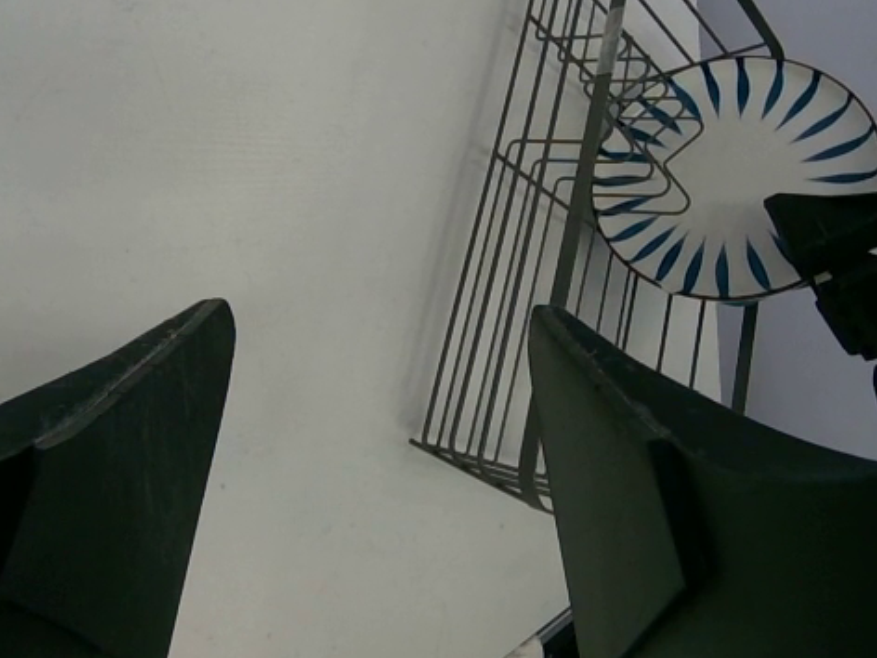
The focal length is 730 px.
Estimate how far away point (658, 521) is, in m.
0.075
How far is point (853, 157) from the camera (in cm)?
47.6
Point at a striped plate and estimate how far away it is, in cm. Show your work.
Position in the image: (727, 134)
Edges: (641, 273), (816, 71)
Apparent size = sqrt((816 - 641)^2 + (273 - 71)^2) = 267 px
Actual size ≈ 18.5 cm
Depth = focal length * actual size / apparent size = 730 * 18.5 / 267 = 50.6 cm
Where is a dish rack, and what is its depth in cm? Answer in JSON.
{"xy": [612, 26], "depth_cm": 42.0}
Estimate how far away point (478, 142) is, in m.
0.500
